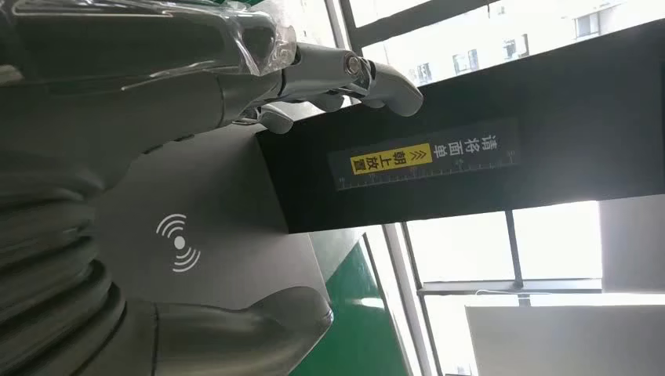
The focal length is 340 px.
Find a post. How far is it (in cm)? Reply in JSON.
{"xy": [440, 172], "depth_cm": 36.9}
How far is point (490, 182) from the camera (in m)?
0.35
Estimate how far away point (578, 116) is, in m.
0.30
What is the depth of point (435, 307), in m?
1.81
